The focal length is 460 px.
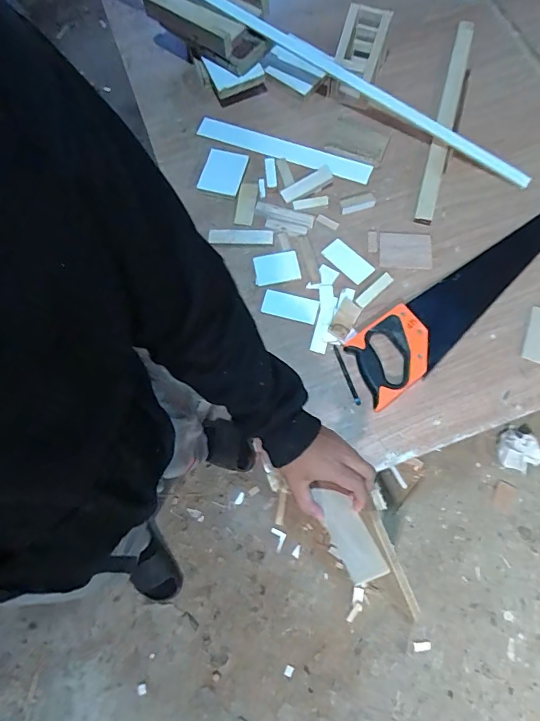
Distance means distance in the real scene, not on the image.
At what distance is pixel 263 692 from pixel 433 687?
455 millimetres

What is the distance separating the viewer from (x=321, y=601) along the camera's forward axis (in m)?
1.30

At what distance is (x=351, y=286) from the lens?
77.3 centimetres

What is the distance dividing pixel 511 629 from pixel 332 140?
134.9cm

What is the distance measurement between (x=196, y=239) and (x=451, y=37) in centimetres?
85.2

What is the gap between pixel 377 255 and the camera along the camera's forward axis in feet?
2.60

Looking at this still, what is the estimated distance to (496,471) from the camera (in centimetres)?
141.0

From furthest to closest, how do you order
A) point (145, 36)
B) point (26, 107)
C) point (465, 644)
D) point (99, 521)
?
point (465, 644), point (145, 36), point (99, 521), point (26, 107)

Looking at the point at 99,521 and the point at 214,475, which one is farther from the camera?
the point at 214,475

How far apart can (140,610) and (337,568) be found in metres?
0.57

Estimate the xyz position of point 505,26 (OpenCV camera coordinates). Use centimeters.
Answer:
(51.0, -72.5, 99.6)

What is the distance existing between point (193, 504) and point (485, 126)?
1.22 m

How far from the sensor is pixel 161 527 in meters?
1.38

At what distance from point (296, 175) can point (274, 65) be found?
265 mm

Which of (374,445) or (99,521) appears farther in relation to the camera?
(374,445)

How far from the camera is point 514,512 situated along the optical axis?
1368 millimetres

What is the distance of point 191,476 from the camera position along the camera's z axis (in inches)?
56.36

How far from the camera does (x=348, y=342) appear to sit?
734mm

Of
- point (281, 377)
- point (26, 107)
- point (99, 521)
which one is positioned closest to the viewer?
point (26, 107)

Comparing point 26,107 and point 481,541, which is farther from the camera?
point 481,541

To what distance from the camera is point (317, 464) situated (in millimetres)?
534

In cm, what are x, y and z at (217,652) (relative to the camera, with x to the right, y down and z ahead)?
(-14.6, 80.8, 127.1)

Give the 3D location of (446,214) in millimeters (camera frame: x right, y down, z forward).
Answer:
(316, -261, 822)
